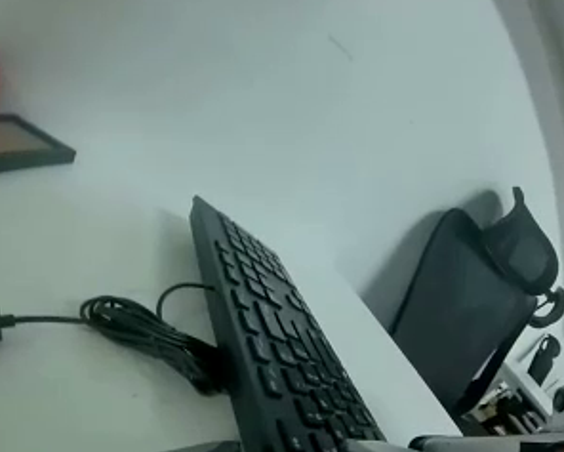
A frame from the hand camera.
<question>Compute the depth of the point at (x=98, y=81) in camera coordinates. [cm]</question>
<answer>30.7 centimeters</answer>
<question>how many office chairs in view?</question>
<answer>just one</answer>
<question>Distance of the keyboard @ (x=277, y=374) from camera < 20 centimeters? (Y/N)</question>
<answer>Y</answer>
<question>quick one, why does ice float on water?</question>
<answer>Ice is less dense than liquid water because water expands as it freezes.</answer>
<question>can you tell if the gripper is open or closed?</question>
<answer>can't tell from this view</answer>
<question>I want to know how far the point at (x=376, y=298) is from the keyboard @ (x=277, y=374). [cm]</question>
<answer>60.4 centimeters</answer>
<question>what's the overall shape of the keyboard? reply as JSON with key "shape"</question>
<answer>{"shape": "rectangular"}</answer>
